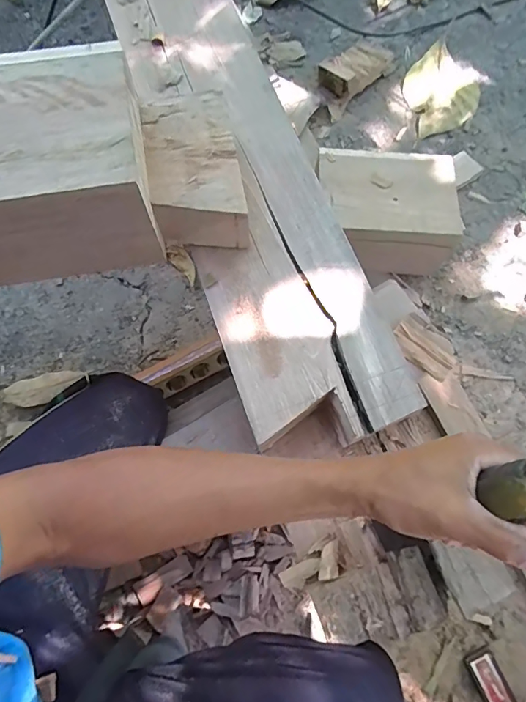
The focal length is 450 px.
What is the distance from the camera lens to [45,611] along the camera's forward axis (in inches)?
17.49

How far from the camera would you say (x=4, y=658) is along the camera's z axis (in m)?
0.406

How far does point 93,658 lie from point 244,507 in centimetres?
27.9

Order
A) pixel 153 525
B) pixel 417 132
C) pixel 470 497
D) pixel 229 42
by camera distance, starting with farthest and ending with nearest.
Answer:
1. pixel 417 132
2. pixel 229 42
3. pixel 153 525
4. pixel 470 497

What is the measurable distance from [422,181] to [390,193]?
0.203 ft

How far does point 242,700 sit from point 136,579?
328mm

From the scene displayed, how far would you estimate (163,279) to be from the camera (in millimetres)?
877

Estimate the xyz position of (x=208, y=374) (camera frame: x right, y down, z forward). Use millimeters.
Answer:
(-95, 40, 779)

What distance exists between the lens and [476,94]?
1.040 meters

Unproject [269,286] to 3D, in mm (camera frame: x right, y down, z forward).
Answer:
(8, -73, 503)

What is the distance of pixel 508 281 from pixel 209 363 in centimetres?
60.4

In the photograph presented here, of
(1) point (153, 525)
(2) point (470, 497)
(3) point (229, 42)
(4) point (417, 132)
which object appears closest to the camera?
(2) point (470, 497)

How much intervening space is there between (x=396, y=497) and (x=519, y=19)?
136.3 cm

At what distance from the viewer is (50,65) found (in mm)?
426

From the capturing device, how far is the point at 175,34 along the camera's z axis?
616mm

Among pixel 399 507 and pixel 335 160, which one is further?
pixel 335 160

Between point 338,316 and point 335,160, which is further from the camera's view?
point 335,160

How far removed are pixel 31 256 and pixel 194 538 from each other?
0.323 metres

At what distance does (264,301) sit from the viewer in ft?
1.626

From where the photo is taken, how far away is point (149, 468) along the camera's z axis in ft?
1.033

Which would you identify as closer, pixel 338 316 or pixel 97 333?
pixel 338 316

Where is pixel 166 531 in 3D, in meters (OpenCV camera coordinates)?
(-0.066, 0.123, 0.304)

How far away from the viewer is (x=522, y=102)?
1.042 meters
